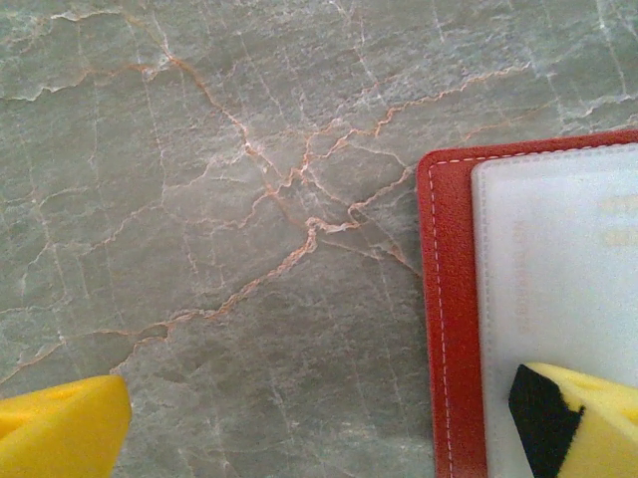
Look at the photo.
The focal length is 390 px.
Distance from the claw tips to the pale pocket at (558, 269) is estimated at 6cm.
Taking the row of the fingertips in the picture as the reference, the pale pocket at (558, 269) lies above it.
